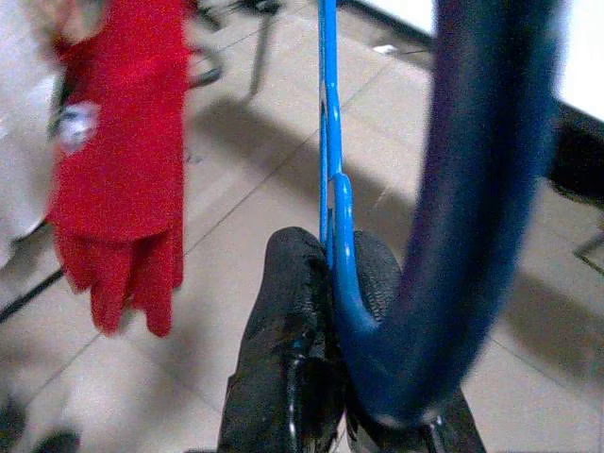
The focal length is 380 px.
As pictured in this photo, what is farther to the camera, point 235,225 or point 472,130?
point 235,225

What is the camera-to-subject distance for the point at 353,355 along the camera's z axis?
0.06 meters

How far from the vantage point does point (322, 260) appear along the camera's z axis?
0.07 metres

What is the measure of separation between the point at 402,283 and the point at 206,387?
2.623 feet

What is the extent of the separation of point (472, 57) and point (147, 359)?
85.0cm

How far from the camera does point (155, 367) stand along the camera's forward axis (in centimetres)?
76.5

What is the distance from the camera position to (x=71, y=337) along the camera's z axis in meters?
0.77

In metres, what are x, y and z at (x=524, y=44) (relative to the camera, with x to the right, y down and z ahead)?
(0.025, -0.020, 0.043)

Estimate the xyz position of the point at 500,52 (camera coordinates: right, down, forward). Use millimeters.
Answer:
(23, -19, 43)

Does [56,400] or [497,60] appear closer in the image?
[497,60]

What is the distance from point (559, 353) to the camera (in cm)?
92.2

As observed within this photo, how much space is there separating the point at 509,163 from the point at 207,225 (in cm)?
96.1

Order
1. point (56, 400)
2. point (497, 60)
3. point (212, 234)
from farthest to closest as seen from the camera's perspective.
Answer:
point (212, 234) > point (56, 400) > point (497, 60)

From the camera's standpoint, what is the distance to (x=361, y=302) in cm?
6.2

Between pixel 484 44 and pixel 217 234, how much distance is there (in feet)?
3.09

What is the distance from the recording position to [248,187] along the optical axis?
107.0cm

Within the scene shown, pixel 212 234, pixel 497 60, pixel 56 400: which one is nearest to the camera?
pixel 497 60

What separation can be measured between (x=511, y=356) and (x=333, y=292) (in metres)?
1.01

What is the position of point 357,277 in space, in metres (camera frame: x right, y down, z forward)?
(0.010, 0.010, 0.066)

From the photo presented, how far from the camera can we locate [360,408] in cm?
6.2

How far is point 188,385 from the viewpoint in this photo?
0.76 meters

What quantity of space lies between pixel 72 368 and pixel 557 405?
102.5cm
